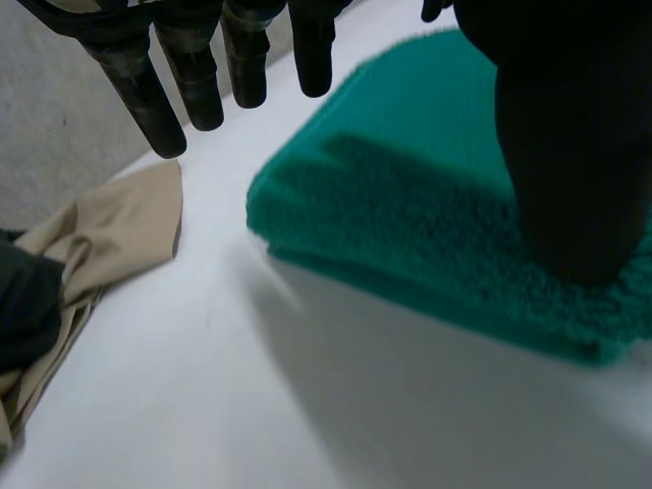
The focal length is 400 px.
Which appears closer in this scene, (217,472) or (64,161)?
(217,472)

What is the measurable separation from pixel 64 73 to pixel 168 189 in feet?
1.093

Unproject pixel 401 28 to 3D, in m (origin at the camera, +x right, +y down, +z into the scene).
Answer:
(0.087, -0.256, 0.462)

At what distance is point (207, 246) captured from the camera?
0.961 feet

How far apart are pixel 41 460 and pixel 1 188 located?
1.773 feet

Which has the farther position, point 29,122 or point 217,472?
point 29,122

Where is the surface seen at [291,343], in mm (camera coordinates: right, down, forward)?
(-17, 45, 190)

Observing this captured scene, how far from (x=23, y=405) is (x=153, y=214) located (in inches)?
6.55

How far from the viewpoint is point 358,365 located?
0.555ft

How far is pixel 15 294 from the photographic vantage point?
0.842 feet

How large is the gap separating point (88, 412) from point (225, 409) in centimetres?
9.8

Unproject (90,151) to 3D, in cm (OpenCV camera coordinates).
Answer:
(-36.9, -15.1, 61.8)

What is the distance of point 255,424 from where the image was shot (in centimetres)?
16.7

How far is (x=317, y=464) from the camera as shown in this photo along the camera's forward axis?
14.6cm

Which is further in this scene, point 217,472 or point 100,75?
point 100,75

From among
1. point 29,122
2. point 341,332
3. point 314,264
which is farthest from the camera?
point 29,122

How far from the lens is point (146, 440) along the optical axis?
185 mm

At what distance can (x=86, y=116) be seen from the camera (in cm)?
59.7

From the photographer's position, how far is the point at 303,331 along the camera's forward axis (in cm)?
19.2

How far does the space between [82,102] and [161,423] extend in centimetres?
57.5

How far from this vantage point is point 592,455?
0.123 meters

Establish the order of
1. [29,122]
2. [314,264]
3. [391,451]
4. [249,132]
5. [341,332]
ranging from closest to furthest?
1. [391,451]
2. [341,332]
3. [314,264]
4. [249,132]
5. [29,122]

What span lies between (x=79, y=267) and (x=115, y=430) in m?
0.163
